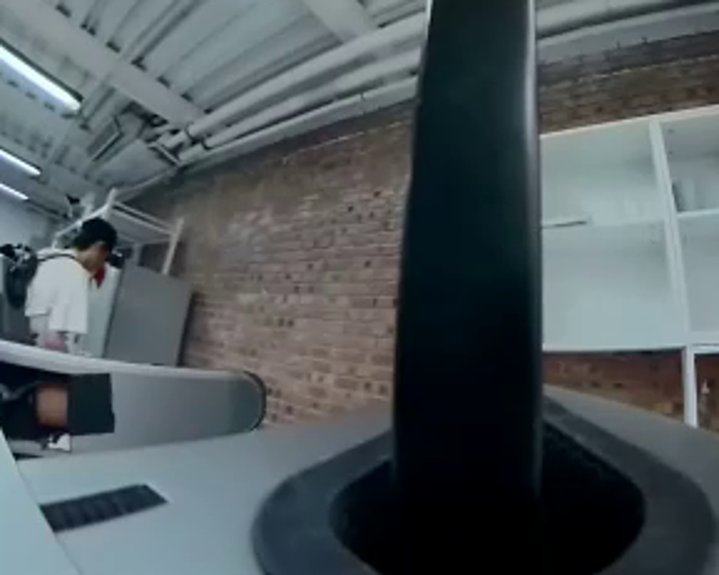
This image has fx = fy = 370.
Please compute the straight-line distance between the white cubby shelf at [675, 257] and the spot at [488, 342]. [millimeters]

929 mm

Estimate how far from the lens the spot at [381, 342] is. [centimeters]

161.3 cm

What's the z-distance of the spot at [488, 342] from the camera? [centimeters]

6.9 cm

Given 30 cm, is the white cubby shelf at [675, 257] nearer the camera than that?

no

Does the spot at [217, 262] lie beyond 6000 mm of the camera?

no

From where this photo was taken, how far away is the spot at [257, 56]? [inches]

90.2 in

